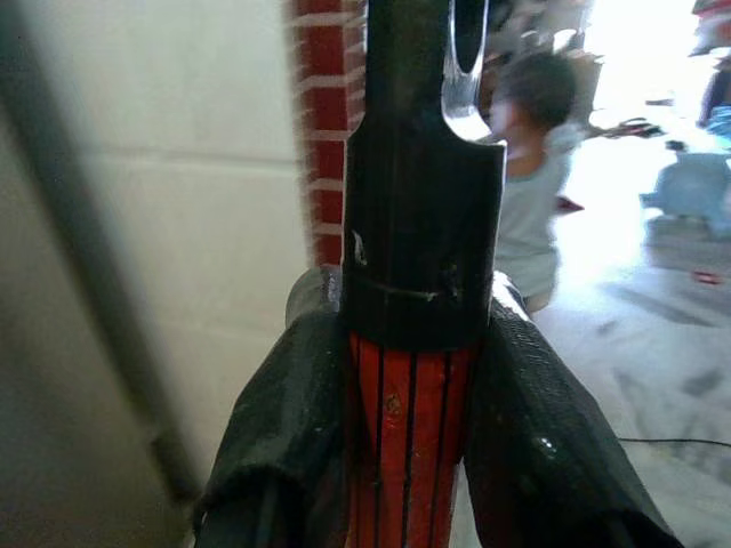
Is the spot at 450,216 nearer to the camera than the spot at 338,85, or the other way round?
The spot at 450,216 is closest.
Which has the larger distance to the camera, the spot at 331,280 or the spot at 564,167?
I'd go with the spot at 564,167.
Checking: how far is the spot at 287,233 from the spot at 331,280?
Around 43.1 cm.
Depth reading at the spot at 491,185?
Close to 6.1 cm.
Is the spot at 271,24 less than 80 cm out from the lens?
Yes
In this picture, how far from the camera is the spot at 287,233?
50.8 cm, roughly.
